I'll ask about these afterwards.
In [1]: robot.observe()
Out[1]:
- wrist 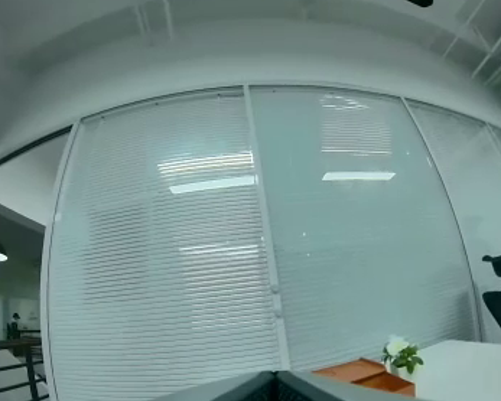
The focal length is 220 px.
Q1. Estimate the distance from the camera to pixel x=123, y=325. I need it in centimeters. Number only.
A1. 71.8

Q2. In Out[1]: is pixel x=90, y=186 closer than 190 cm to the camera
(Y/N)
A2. Y.

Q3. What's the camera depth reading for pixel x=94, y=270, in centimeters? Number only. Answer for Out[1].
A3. 82.4

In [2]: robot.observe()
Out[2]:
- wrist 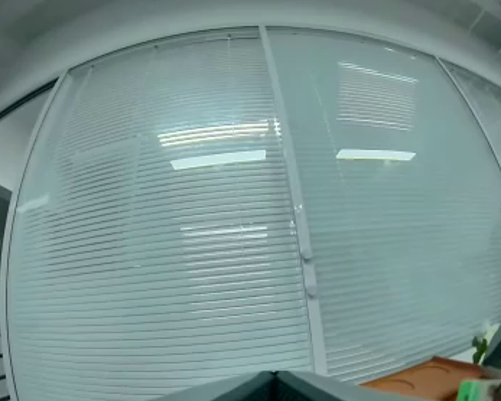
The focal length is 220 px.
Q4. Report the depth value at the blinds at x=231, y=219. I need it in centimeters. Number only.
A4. 60.4

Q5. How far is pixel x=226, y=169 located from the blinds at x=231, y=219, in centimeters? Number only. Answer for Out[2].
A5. 16.5

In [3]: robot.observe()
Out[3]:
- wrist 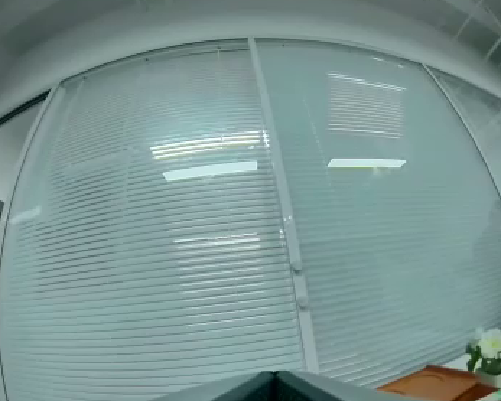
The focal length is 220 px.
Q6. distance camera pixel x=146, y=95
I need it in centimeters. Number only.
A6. 88.3

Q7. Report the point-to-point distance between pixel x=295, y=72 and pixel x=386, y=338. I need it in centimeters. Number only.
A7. 106.4

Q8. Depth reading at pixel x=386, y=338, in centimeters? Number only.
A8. 45.3

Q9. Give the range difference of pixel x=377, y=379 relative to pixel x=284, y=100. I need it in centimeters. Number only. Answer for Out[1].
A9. -83.6

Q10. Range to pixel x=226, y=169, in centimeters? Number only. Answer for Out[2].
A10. 67.4

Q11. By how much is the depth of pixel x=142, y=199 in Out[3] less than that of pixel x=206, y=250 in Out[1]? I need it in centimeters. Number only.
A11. 21.2

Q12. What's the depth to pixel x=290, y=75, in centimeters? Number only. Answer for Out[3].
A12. 91.6

